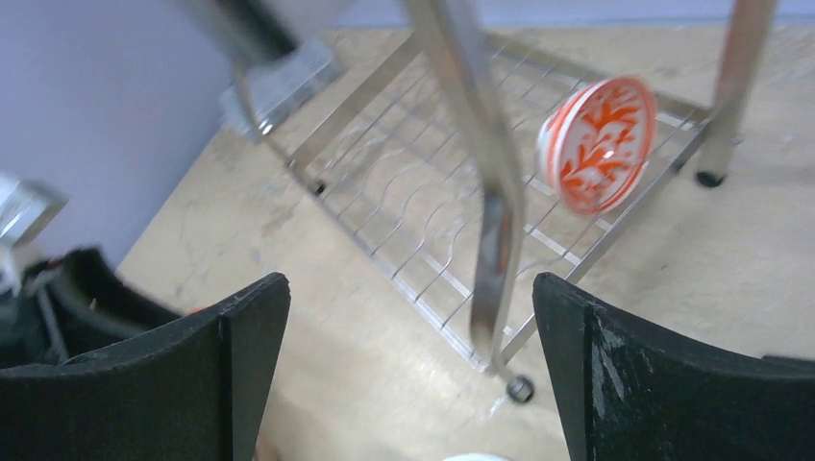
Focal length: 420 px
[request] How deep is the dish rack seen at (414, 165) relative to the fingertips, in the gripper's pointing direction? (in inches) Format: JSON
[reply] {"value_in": 12.8}
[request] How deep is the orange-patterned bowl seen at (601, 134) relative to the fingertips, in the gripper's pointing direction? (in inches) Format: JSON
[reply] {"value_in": 7.6}
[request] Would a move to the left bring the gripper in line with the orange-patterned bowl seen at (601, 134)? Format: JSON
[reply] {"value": false}
